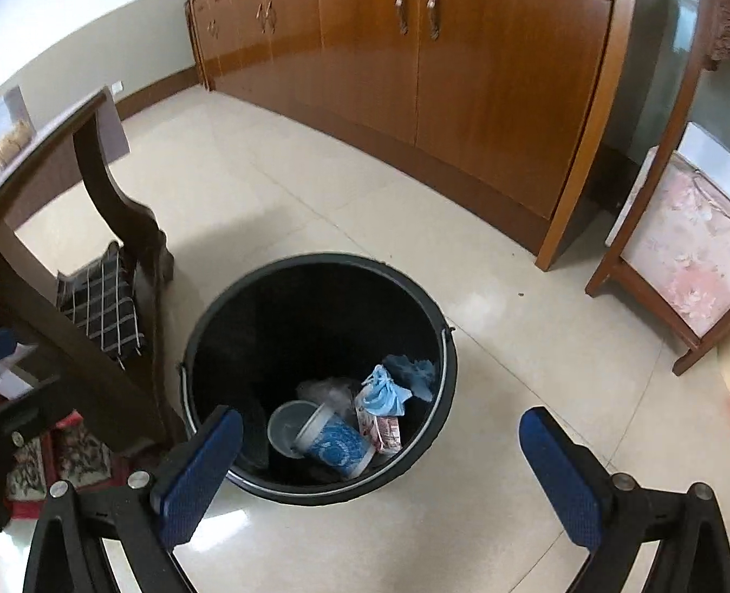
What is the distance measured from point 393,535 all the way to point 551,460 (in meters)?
0.391

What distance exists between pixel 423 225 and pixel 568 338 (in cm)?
39.3

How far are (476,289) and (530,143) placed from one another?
29.9cm

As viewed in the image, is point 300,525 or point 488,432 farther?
point 488,432

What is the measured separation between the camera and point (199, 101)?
164.4 cm

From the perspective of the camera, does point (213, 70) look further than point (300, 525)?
Yes

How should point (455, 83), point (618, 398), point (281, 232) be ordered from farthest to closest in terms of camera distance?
point (281, 232), point (455, 83), point (618, 398)

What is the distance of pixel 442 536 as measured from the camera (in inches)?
13.83

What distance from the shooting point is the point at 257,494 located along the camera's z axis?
198mm

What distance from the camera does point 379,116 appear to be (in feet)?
2.579

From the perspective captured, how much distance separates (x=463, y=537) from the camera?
0.347 metres

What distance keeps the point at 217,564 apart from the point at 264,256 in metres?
0.593

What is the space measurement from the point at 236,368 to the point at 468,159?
0.606m

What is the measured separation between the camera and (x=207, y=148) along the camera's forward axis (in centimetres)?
110.5

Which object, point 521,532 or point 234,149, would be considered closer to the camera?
point 521,532

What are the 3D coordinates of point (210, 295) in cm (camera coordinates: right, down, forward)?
(-31.8, -0.5, 63.3)

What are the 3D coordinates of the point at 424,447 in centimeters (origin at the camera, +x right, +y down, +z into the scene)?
(4.1, 10.6, 21.5)

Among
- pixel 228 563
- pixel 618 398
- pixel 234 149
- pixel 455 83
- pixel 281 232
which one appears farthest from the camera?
pixel 234 149

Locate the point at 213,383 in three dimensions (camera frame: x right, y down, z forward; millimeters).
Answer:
(-151, 84, 297)

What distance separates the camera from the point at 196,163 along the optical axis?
3.374 feet

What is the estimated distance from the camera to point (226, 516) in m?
0.376

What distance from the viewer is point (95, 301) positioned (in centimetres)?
48.0

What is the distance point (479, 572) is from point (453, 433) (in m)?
0.216
